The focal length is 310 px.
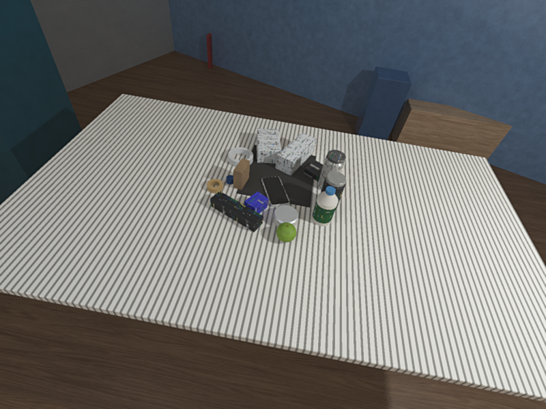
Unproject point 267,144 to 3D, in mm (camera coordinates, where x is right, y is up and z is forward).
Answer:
(-21, 242, 1234)

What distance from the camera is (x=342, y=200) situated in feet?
3.76

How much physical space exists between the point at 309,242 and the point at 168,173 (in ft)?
1.90

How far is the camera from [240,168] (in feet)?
3.53

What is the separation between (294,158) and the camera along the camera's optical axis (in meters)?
1.17

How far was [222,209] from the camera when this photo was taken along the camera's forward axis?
3.365ft

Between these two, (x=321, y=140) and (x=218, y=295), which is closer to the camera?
(x=218, y=295)

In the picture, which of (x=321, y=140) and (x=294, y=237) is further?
(x=321, y=140)

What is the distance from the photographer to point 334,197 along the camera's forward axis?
38.55 inches

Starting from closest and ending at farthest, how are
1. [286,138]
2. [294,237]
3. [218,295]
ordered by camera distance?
[218,295] → [294,237] → [286,138]

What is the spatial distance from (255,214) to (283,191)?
0.584 ft

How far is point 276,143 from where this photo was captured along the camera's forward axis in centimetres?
124.3

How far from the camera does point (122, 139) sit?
1260 mm

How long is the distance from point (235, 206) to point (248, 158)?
0.28 meters

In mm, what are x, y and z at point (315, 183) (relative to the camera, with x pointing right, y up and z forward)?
(166, 84, 1197)

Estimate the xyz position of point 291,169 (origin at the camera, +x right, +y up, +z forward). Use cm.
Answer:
(7.0, 13.6, 118.7)

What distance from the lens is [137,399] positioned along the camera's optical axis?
4.410 feet

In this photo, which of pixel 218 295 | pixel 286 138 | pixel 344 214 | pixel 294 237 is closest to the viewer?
pixel 218 295

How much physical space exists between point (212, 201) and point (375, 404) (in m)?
1.22

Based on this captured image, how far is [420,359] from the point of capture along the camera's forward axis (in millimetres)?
771

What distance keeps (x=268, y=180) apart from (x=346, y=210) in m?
0.31

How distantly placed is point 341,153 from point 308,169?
0.531ft
